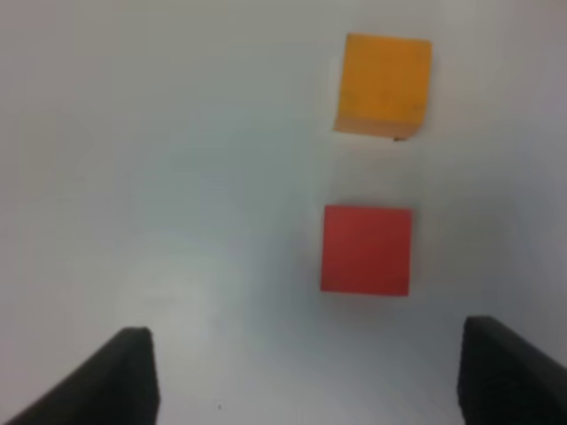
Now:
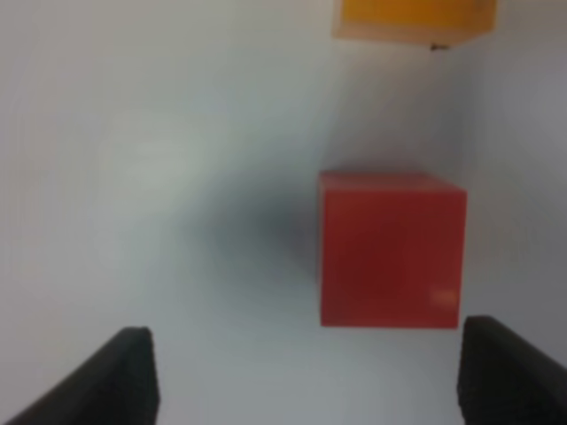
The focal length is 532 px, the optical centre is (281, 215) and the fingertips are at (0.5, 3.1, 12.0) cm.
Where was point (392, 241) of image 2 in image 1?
[366, 238]
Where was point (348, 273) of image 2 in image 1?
[338, 256]
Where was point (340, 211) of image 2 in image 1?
[334, 220]
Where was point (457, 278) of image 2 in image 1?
[406, 263]
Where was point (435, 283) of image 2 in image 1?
[393, 265]
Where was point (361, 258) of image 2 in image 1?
[347, 248]
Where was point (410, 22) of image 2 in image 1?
[374, 117]
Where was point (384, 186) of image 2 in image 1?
[362, 209]
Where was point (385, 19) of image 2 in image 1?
[360, 114]
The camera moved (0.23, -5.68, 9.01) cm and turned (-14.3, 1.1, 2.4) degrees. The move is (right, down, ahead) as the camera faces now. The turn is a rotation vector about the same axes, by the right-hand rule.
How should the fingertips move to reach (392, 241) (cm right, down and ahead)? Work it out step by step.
In image 1: (366, 238)
Lens distortion: small
With the camera's turn undone = (366, 238) rotated by (14.3, -1.1, -2.4) degrees = (355, 100)
Shift in y = 100 - 241 = -141 px
Pixels from centre = 100 - 215 = -115 px
Depth = (focal length * move down - pixels from centre * move ahead) / shift = (532 * (-5.68) - (-115) * 9.01) / (-141) = (-3021.76 - (-1036.15)) / (-141) = -1985.61 / (-141) = 14.1 cm
Right of the camera = (x - centre x) * depth / focal length = (392 - 281) * 14.1 / 532 = 2.9 cm
Down from the camera = (y - centre y) * depth / focal length = (241 - 215) * 14.1 / 532 = 0.7 cm
From the fingertips = (right, down, depth) - fingertips = (2.9, 0.7, 14.1) - (0.5, 3.1, 12.0) = (2.4, -2.4, 2.1) cm
Between the fingers? no
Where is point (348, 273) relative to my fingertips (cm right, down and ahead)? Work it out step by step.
In image 1: (338, 256)
Lens distortion: small
With the camera's turn undone = (338, 256) rotated by (14.3, -1.1, -2.4) degrees = (327, 120)
Shift in y = 120 - 273 = -153 px
Pixels from centre = 120 - 215 = -95 px
Depth = (focal length * move down - pixels from centre * move ahead) / shift = (532 * (-5.68) - (-95) * 9.01) / (-153) = (-3021.76 - (-855.95)) / (-153) = -2165.81 / (-153) = 14.2 cm
Right of the camera = (x - centre x) * depth / focal length = (348 - 281) * 14.2 / 532 = 1.8 cm
Down from the camera = (y - centre y) * depth / focal length = (273 - 215) * 14.2 / 532 = 1.5 cm
From the fingertips = (right, down, depth) - fingertips = (1.8, 1.5, 14.2) - (0.5, 3.1, 12.0) = (1.3, -1.6, 2.2) cm
Between the fingers? no
